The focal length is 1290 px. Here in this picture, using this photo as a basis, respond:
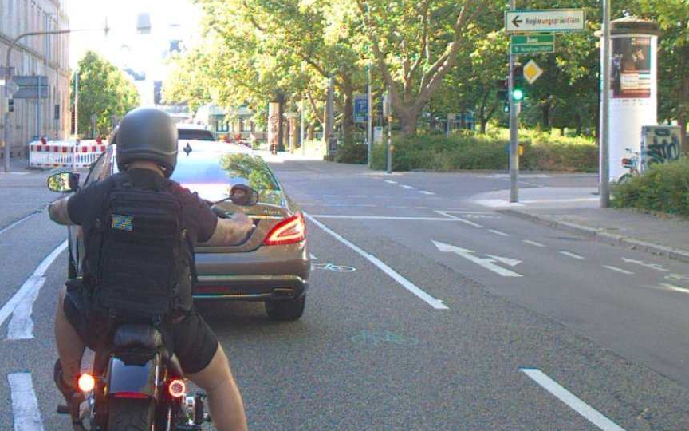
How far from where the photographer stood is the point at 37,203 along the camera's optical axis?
28022 millimetres

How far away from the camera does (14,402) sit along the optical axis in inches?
287

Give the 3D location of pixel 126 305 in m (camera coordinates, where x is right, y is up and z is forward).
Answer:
(-0.82, -0.32, 4.79)

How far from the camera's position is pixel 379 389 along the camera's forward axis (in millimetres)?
7930

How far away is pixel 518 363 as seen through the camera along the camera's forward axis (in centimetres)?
913

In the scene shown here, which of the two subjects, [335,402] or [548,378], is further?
[548,378]

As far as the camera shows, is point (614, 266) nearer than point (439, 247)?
Yes

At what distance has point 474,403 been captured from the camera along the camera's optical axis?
302 inches

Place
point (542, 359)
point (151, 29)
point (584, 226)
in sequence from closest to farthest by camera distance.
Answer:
point (542, 359) < point (584, 226) < point (151, 29)

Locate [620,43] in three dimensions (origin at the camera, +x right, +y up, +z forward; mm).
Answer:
(6874, 4124, 32978)

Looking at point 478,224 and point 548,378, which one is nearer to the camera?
point 548,378

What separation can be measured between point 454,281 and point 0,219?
11969 mm

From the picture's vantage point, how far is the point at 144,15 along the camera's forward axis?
51060 mm

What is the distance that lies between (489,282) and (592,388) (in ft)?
19.0

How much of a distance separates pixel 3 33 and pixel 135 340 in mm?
59536

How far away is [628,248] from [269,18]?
172ft

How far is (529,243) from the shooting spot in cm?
1995

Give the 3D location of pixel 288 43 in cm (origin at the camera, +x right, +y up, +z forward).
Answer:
(-312, 909, 7115)

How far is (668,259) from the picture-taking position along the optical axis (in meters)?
17.9

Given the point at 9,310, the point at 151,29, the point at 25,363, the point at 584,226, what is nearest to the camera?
the point at 25,363

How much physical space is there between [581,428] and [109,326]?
3.09 meters

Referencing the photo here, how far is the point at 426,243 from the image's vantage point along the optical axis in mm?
18749

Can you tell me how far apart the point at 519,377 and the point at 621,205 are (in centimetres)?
1856
